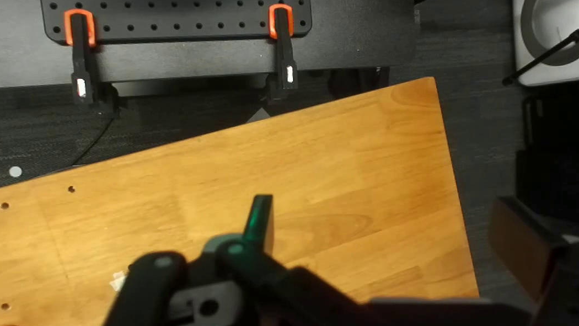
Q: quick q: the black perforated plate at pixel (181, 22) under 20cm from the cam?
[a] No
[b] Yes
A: a
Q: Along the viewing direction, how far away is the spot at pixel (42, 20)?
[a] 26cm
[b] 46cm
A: b
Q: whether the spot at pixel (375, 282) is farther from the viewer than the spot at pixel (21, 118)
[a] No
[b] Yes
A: a
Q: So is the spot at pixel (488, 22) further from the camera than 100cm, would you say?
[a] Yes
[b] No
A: a
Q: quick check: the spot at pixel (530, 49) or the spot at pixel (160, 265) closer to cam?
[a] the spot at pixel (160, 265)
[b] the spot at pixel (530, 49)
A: a
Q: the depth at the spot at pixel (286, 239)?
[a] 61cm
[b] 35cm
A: a
